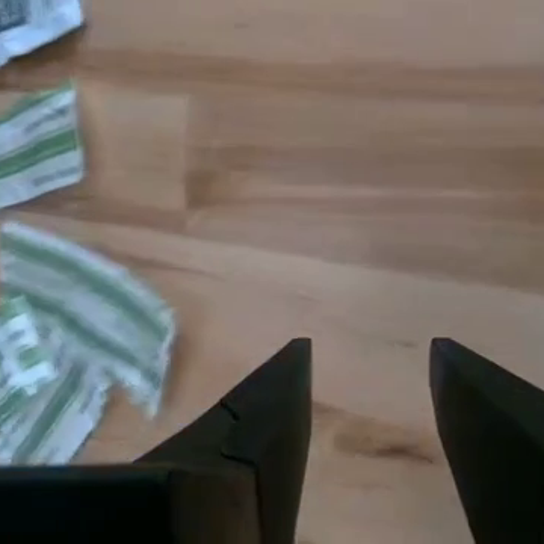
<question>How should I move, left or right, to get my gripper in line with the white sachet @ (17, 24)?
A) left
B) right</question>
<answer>A</answer>
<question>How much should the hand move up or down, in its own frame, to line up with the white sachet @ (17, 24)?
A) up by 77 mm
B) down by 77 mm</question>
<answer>A</answer>
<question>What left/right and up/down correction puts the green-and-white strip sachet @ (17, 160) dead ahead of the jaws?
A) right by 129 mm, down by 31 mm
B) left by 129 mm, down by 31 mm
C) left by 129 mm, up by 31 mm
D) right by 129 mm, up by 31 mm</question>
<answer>C</answer>
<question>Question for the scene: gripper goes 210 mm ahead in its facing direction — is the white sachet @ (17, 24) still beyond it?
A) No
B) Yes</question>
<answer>A</answer>
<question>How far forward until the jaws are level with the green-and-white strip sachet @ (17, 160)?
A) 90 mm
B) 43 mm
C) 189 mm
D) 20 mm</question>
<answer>A</answer>
